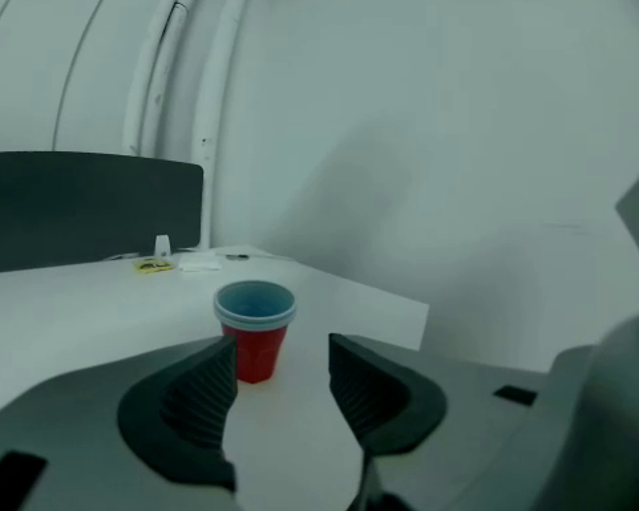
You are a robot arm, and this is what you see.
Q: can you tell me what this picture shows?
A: a gripper with two dark fingers is pointed at a red cup with a pale blue rim and inside, on a white table by a plain wall.
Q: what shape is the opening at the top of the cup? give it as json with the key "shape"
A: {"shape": "round"}
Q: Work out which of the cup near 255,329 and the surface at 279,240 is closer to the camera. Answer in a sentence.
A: Of the cup near 255,329 and the surface at 279,240, the camera is closer to the cup near 255,329.
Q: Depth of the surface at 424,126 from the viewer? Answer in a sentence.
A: The surface at 424,126 appears at a camera distance of 42.7 centimeters.
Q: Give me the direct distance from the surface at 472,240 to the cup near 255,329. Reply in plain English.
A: Straight-line distance, the surface at 472,240 to the cup near 255,329: 49.8 centimeters.
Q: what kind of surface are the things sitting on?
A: a white tabletop
